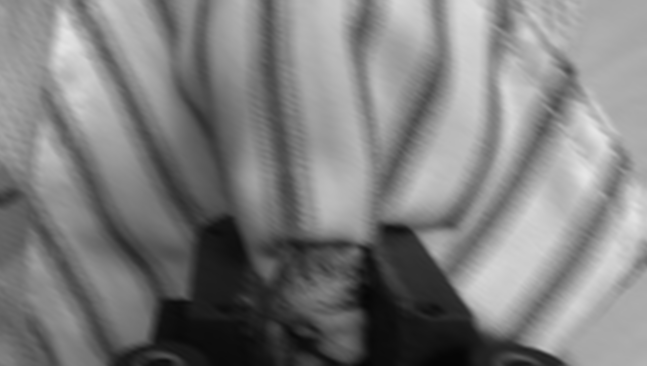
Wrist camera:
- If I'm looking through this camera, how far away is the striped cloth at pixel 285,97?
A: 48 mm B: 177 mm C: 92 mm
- C
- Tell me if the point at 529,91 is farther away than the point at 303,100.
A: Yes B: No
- A
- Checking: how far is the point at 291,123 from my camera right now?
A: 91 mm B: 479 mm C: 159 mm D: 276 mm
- A
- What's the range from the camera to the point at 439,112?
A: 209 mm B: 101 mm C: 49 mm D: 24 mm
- B
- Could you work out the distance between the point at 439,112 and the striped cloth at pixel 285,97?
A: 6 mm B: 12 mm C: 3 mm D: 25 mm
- D
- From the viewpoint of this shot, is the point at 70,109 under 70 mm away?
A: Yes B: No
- B
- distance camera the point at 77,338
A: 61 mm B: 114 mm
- B
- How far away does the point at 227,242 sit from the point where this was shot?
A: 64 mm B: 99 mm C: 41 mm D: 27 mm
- B
